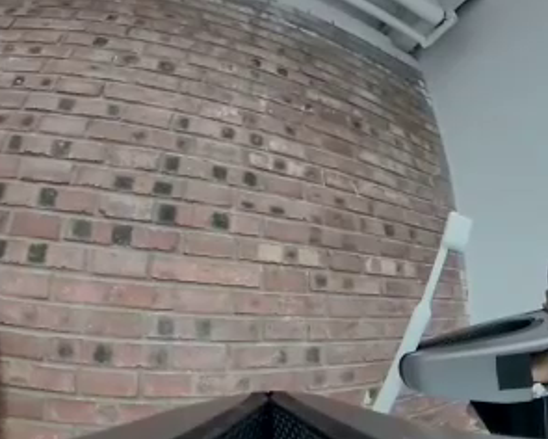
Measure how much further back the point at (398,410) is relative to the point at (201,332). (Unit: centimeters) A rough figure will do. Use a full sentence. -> The front-to-back separation from the point at (201,332) back to the point at (398,410) is 12 cm.
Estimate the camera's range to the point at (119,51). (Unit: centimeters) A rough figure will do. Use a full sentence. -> Looking through the camera, the point at (119,51) is about 66 cm away.
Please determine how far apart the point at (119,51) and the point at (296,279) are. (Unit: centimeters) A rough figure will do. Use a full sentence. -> Going straight from the point at (119,51) to the point at (296,279) covers 76 cm.
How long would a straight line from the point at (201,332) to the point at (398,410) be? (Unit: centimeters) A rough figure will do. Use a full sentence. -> Measured point to point, the point at (201,332) and the point at (398,410) are 60 cm apart.
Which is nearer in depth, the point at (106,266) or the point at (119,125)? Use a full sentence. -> Comparing how far the point at (106,266) and the point at (119,125) are from the camera, the nearer is the point at (106,266).
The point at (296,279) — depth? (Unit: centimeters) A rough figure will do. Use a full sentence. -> The estimated depth of the point at (296,279) from the camera is 65 cm.
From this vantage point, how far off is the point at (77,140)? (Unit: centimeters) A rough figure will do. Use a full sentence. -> From where the picture was taken, the point at (77,140) is about 54 cm away.
